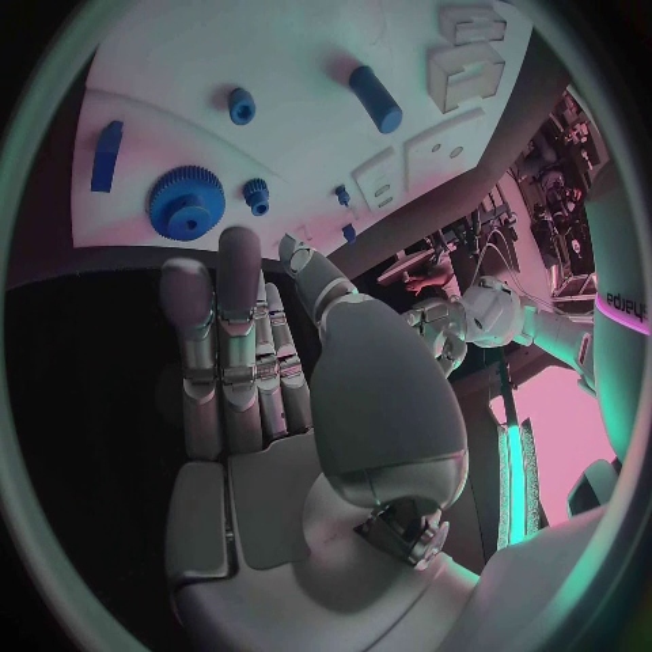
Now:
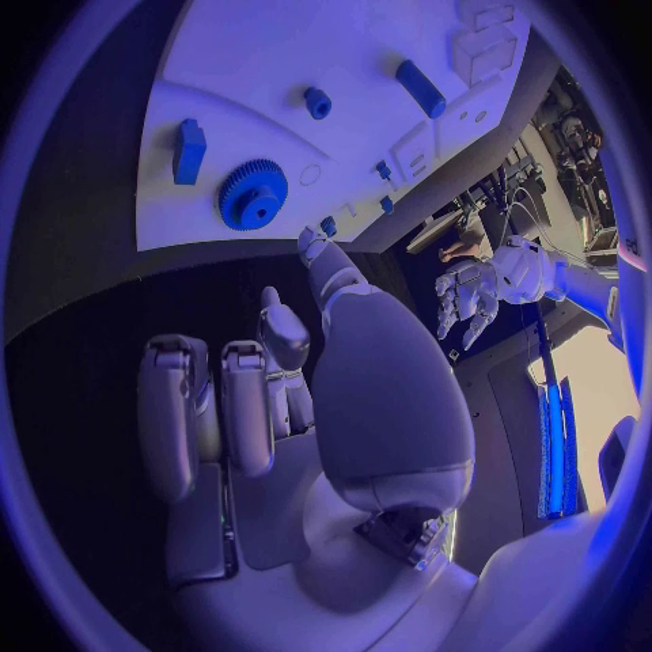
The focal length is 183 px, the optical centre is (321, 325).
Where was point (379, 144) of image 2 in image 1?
[336, 166]
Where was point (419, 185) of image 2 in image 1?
[386, 218]
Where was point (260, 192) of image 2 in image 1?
[189, 201]
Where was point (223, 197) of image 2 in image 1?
[152, 202]
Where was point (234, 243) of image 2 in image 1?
[173, 252]
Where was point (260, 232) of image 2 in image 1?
[201, 244]
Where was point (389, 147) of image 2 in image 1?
[349, 171]
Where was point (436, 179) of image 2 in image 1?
[406, 215]
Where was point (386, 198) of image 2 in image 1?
[349, 227]
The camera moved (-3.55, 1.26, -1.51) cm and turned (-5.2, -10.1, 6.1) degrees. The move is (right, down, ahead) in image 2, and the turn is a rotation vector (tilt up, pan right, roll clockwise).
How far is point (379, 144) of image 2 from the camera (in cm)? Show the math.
Match in image 1: (336, 166)
Lens distortion: too large to triangulate
Depth by eye ≈ 15.6 cm
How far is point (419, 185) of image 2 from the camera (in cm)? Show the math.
Match in image 1: (386, 218)
Lens distortion: too large to triangulate
Depth by eye ≈ 29.5 cm
